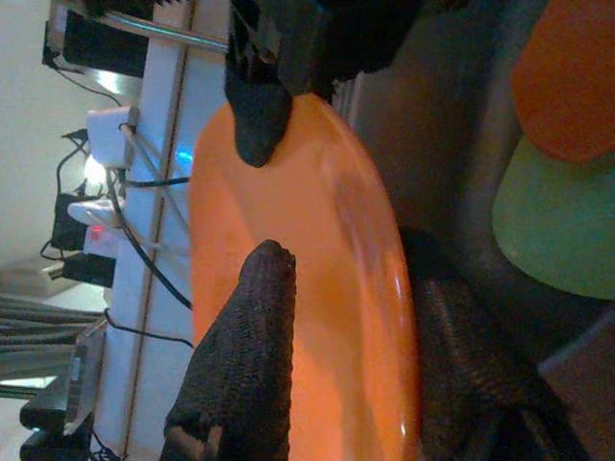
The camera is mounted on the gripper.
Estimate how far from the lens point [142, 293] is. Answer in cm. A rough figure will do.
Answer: 47
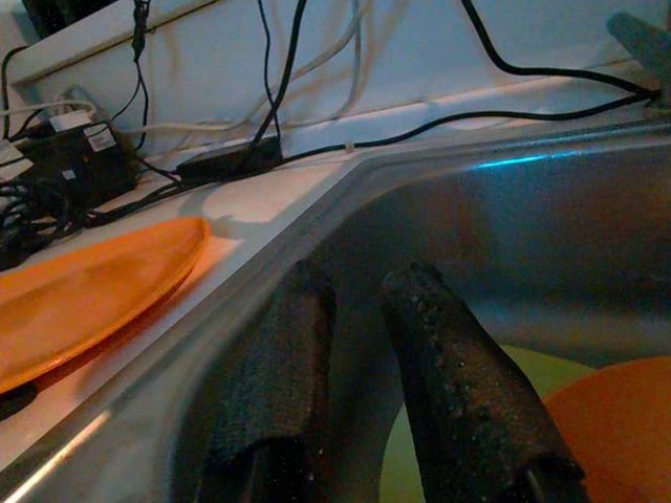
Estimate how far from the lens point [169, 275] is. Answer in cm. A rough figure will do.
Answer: 29
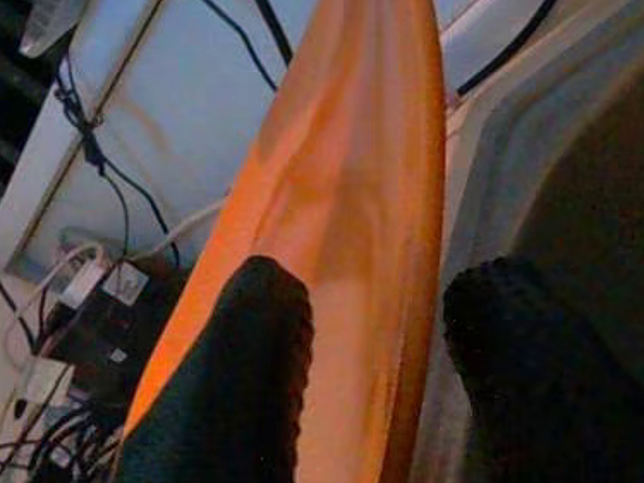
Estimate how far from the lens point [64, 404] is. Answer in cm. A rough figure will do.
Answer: 68
